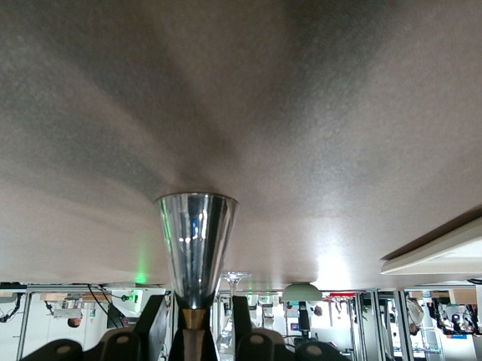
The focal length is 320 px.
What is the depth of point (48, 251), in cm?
31.6
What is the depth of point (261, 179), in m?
0.12
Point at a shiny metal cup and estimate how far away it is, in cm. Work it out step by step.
Pixel: (196, 219)
Edge pixels: (197, 193), (197, 308)
Apparent span = 308 - 193 = 115 px
True span ~ 5.2 cm
Distance = focal length * true span / apparent span = 320 * 5.2 / 115 = 14.5 cm
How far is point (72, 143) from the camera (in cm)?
9.5
